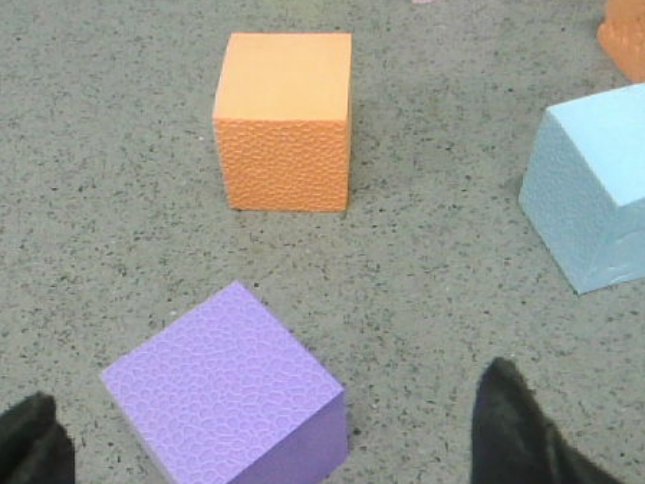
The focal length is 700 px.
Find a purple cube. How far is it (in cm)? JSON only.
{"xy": [236, 411], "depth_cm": 22.6}
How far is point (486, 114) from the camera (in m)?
0.38
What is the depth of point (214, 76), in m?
0.42
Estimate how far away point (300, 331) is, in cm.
31.1
